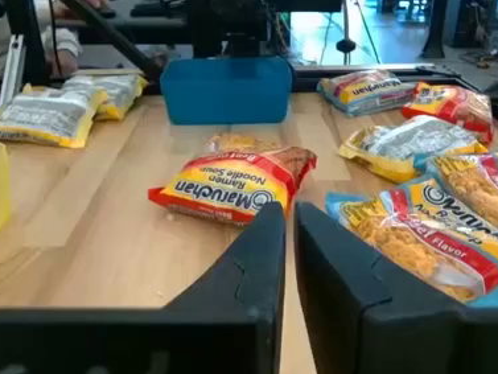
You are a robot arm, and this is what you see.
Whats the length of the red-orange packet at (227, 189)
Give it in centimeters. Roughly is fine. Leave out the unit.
14
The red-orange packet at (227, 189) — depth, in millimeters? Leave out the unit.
375
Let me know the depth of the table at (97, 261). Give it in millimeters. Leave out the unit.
348
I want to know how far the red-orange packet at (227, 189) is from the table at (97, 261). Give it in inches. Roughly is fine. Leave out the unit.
5
